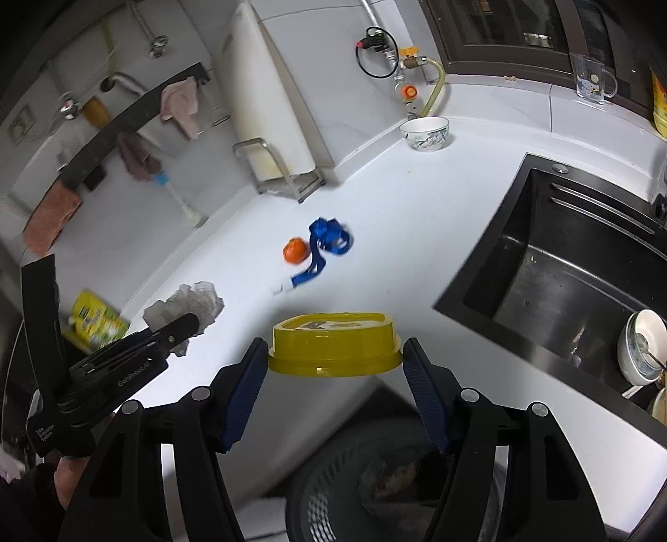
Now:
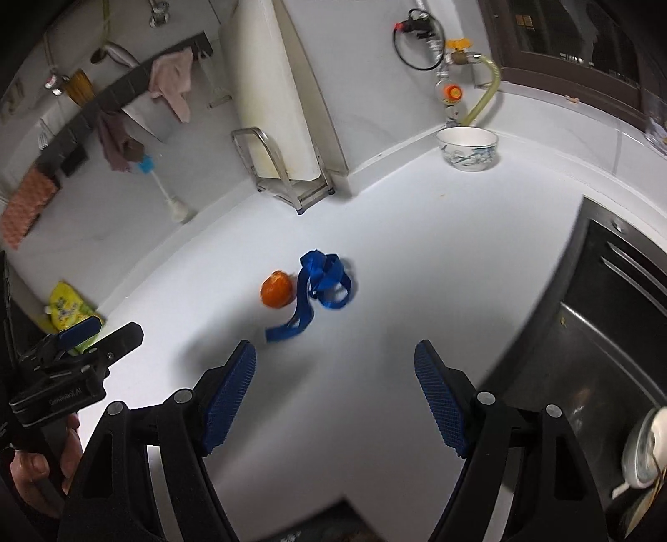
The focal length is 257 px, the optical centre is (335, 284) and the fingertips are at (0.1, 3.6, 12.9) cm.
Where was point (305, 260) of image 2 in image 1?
[313, 227]
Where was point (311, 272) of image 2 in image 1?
[318, 233]
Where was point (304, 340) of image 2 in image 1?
[322, 280]
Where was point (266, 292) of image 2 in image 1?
[287, 252]
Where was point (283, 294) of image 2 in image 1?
[300, 251]
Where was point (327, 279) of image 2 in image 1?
[331, 234]
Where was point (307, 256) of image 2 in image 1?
[313, 224]
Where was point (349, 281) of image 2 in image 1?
[347, 235]
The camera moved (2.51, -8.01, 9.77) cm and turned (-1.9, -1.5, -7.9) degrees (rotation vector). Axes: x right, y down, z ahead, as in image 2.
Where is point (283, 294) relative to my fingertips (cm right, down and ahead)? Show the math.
Match in image 1: (300, 251)
Lens distortion: small
Corrected for the turn = (300, 251) rotated by (1.9, 1.5, 7.9) degrees = (312, 238)
Parallax in y = 238 - 294 = -56 px
Pixels from centre = 238 - 284 = -46 px
Depth = (focal length · move down - pixels from centre · move ahead) / parallax = (257 · (-8.01) - (-46) · 9.77) / (-56) = (-2058.57 - (-449.42)) / (-56) = -1609.15 / (-56) = 28.7 cm
Right of the camera = (x - centre x) · depth / focal length = (283 - 335) · 28.7 / 257 = -5.8 cm
Down from the camera = (y - centre y) · depth / focal length = (294 - 284) · 28.7 / 257 = 1.1 cm
From the fingertips = (right, down, depth) - fingertips = (-5.8, 1.1, 28.7) - (0.1, 3.6, 12.9) = (-5.9, -2.5, 15.8) cm
Would the fingertips close on that exact spot? no
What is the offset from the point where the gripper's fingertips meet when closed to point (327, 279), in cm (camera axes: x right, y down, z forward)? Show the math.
Match in image 1: (331, 234)
Lens distortion: small
Corrected for the turn = (331, 234) rotated by (1.9, 1.5, 7.9) degrees = (345, 225)
Parallax in y = 225 - 279 = -54 px
Pixels from centre = 225 - 284 = -59 px
Depth = (focal length · move down - pixels from centre · move ahead) / parallax = (257 · (-8.01) - (-59) · 9.77) / (-54) = (-2058.57 - (-576.43)) / (-54) = -1482.14 / (-54) = 27.4 cm
Right of the camera = (x - centre x) · depth / focal length = (327 - 335) · 27.4 / 257 = -0.9 cm
Down from the camera = (y - centre y) · depth / focal length = (279 - 284) · 27.4 / 257 = -0.5 cm
From the fingertips = (right, down, depth) - fingertips = (-0.9, -0.5, 27.4) - (0.1, 3.6, 12.9) = (-1.0, -4.1, 14.5) cm
Would the fingertips close on that exact spot? no
